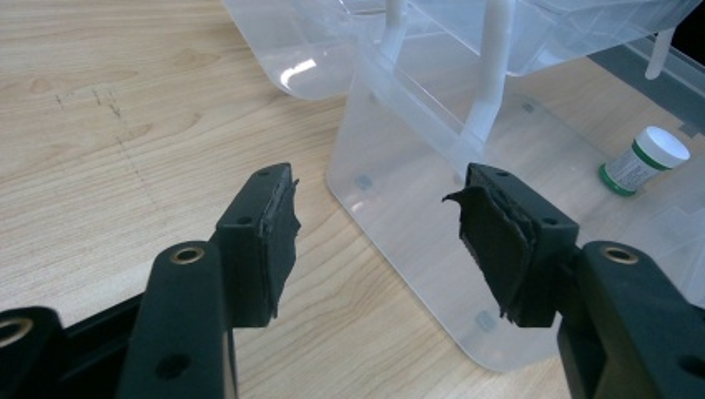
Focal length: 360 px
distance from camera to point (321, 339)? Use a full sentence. The distance between the lens and point (321, 339) is 0.185 m.
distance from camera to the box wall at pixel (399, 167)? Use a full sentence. The distance between the lens and the box wall at pixel (399, 167) is 0.197 m.
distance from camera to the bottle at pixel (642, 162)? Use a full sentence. The distance between the lens and the bottle at pixel (642, 162) is 0.318 m.
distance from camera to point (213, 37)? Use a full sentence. The distance between the lens and point (213, 37) is 0.319 m.
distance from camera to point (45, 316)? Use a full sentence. The distance between the lens and point (45, 316) is 0.059 m.
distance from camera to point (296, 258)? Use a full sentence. The distance between the lens and point (296, 258) is 0.209 m.
